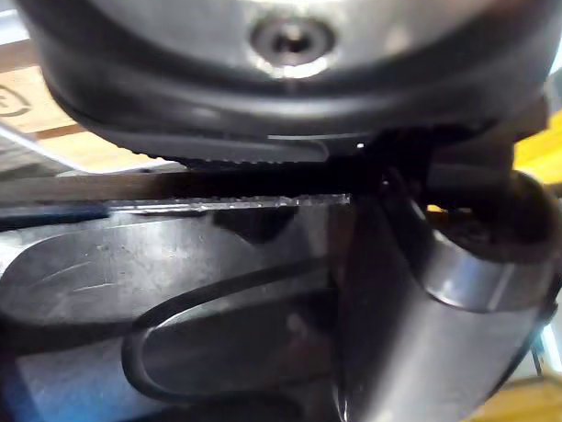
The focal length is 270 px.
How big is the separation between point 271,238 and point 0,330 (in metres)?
0.083

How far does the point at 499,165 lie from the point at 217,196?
0.217 feet

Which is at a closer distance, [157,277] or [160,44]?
[160,44]

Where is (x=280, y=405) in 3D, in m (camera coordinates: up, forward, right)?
(-0.069, 0.093, 0.000)

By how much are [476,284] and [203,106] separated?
5.4cm

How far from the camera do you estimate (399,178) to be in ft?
0.181

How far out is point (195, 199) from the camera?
0.078 metres

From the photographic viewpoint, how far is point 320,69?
47mm

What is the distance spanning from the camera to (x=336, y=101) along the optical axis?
49 mm

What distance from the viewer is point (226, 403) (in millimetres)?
91

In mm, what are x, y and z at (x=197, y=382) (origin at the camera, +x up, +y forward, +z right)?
(-57, 89, -28)

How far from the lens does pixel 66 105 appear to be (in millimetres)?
58

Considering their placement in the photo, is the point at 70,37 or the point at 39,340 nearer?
the point at 70,37

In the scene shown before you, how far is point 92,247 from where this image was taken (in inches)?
3.16

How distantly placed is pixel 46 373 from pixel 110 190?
0.063 m

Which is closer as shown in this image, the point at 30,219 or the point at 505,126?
the point at 505,126

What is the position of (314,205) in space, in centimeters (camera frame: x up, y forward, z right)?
(0.2, 8.3, 1.0)

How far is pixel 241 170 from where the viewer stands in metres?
0.084

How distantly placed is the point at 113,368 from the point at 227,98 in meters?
0.090

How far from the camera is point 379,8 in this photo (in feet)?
0.136

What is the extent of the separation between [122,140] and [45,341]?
0.229 feet
